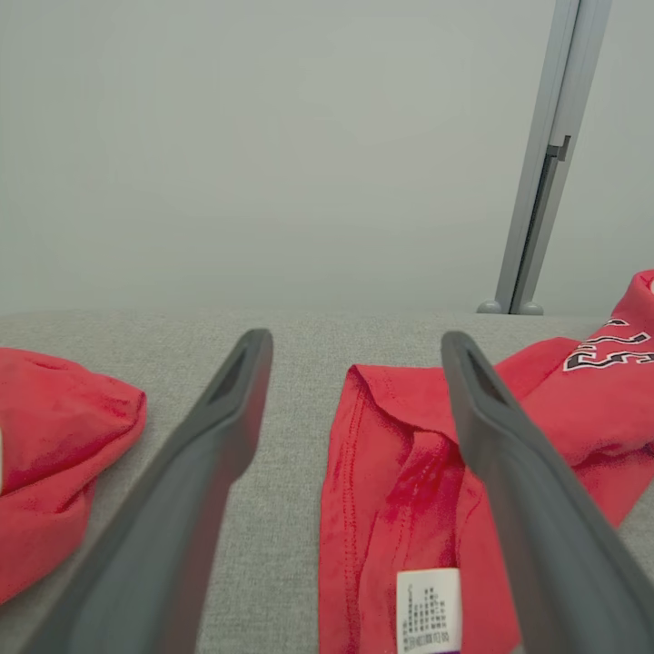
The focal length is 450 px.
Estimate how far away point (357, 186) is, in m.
0.646
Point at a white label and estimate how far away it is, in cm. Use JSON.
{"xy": [429, 611], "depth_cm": 16.5}
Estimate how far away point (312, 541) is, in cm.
20.2
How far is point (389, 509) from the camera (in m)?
0.208
